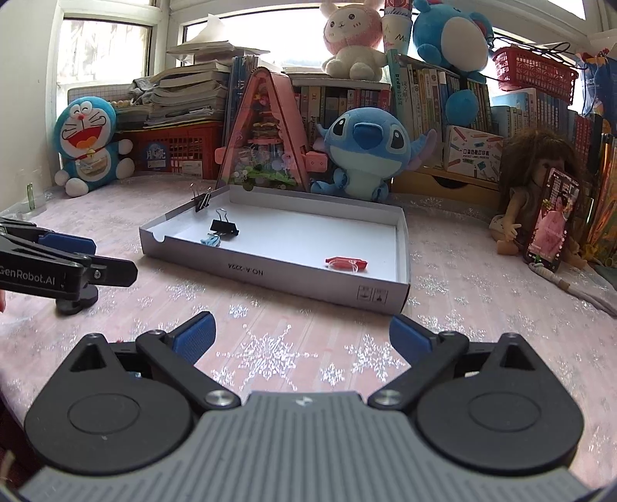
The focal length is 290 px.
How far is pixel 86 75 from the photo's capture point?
529 mm

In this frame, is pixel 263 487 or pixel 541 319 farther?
pixel 541 319

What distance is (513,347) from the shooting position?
0.232ft

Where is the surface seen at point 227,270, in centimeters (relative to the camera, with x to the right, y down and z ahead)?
(-7.9, 2.5, 28.2)

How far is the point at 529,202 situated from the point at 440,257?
0.758 feet

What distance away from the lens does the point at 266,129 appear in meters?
0.483

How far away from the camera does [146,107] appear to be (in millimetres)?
551

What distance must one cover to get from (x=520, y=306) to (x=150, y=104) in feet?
2.593

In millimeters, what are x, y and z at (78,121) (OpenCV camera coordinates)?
(-535, -293, 468)

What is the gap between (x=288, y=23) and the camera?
0.652 m

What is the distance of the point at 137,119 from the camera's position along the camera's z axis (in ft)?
1.955

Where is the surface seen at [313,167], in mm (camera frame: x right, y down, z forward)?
(14, -144, 508)

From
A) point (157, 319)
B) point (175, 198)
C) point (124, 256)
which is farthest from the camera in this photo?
point (175, 198)

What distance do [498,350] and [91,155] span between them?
0.784 m

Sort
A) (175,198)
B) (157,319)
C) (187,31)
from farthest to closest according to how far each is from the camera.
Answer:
(187,31) → (175,198) → (157,319)

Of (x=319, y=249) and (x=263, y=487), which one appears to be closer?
(x=263, y=487)

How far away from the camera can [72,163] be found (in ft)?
1.695

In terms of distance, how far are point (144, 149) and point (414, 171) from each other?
0.669 metres

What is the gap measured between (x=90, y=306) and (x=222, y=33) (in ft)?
2.255

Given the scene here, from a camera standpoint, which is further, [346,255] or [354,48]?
[354,48]

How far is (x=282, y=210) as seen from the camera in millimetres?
480

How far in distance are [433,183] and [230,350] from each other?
19.34 inches

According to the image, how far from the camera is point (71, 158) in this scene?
0.511m
